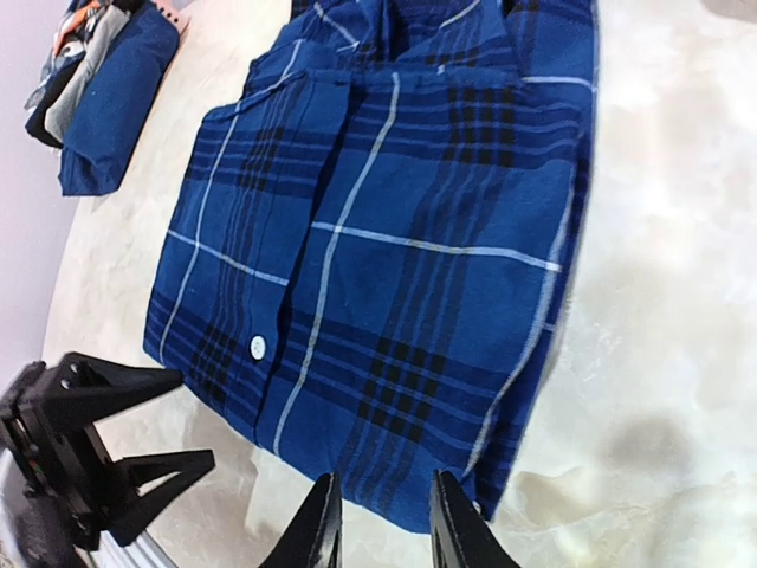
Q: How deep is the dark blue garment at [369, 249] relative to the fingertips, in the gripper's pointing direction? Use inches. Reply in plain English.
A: Along the gripper's pointing direction, the dark blue garment at [369, 249] lies ahead of the fingertips by 4.5in.
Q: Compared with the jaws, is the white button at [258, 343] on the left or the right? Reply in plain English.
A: To center on the white button at [258, 343], the arm must translate left.
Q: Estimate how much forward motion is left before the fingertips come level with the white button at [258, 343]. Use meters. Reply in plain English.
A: The gripper's remaining advance to be level with the white button at [258, 343] is 0.114m.
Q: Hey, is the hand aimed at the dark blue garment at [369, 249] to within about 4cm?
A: Yes
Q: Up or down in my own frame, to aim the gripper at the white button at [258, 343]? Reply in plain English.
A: To aim directly at the white button at [258, 343], the end effector must shift, in its own frame, down.
